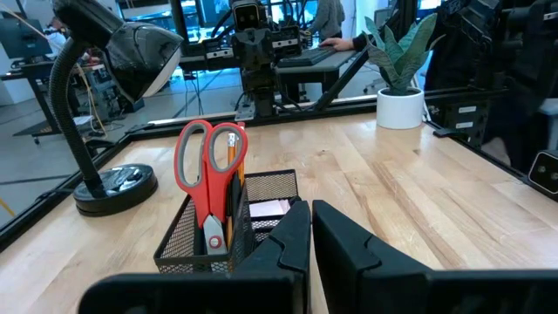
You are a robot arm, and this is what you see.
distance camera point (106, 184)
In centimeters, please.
46.3
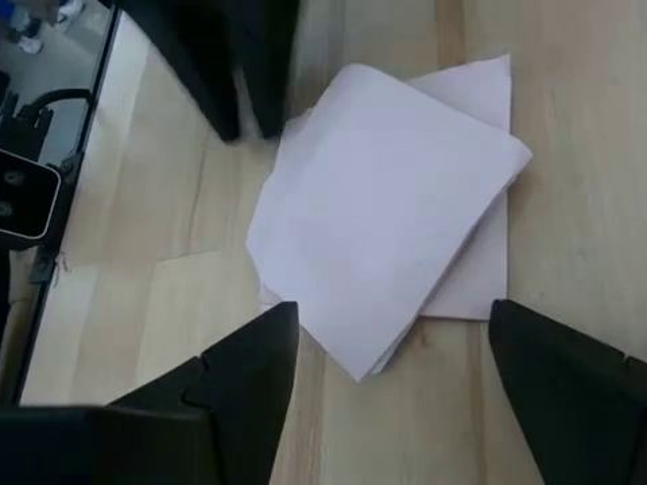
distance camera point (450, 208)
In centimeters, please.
11.0
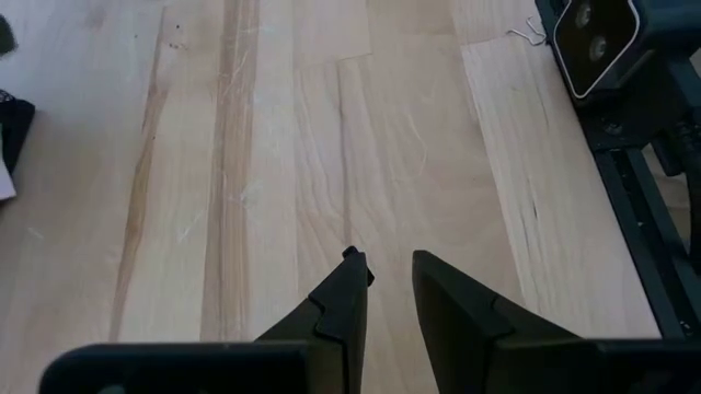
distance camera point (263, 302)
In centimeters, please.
15.6
